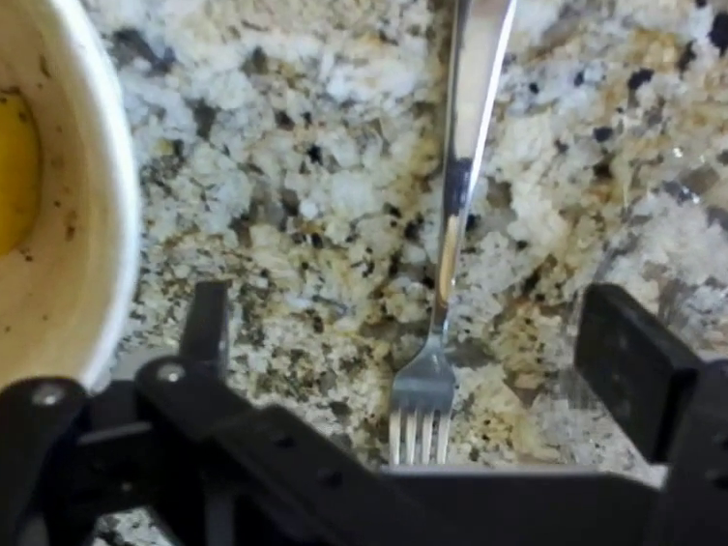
- Please report the distance between the lens and the lemon wedge near (x=0, y=179). (Unit: centimetres) Leave out the unit.
= 21.5
- Report the depth value at the point at (x=331, y=430). (Unit: centimetres) Leave out the unit.
= 29.0
- Could you figure out which of the point at (x=110, y=530) and the point at (x=588, y=62) is farther away?
= point at (x=110, y=530)
- Give me the depth of the point at (x=459, y=46). (Unit: centimetres) Leave out the unit.
= 23.0
- What's the distance from my viewpoint to the point at (x=58, y=96)? (Unit: centimetres) Leave out the unit.
= 21.3
- I want to know how far the point at (x=379, y=39) is from the camera. (Unit: centimetres) Leave out the unit.
= 22.8
- Guess how far the point at (x=388, y=193) is from the lens. (Unit: centimetres) Leave out the unit.
= 25.0
